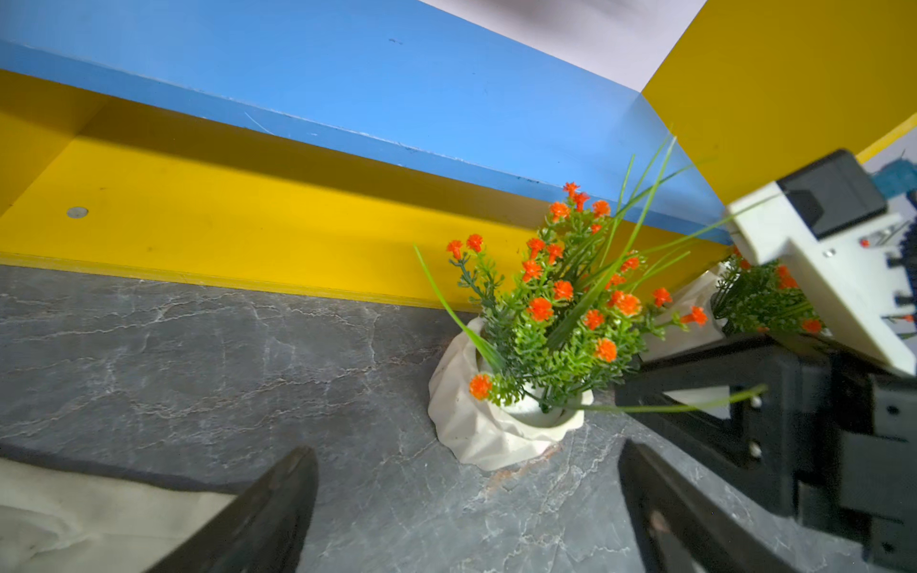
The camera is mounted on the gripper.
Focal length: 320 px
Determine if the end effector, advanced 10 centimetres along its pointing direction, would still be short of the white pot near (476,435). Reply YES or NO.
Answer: NO
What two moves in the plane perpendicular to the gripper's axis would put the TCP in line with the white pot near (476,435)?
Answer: right 0.9 centimetres and down 7.2 centimetres
